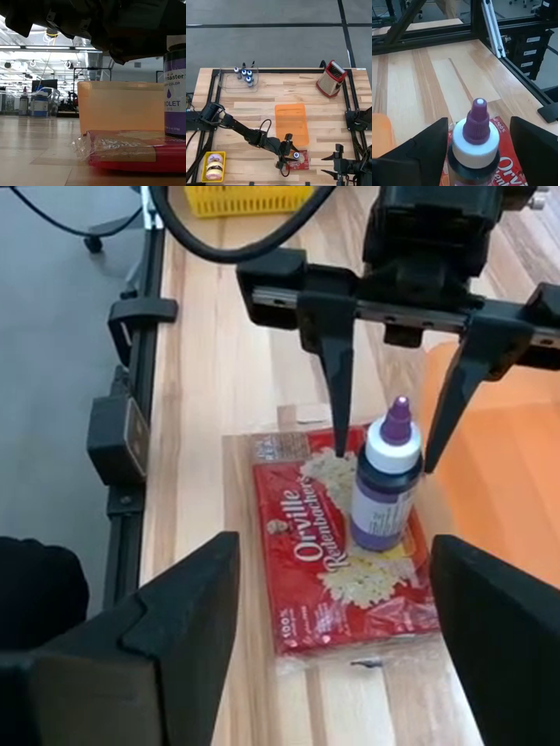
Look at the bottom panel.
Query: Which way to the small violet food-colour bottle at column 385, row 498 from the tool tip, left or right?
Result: Right
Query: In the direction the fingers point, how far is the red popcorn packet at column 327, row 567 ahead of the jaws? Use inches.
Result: 6.8 inches
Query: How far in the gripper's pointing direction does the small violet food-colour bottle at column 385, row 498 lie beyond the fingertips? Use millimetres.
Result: 142 millimetres
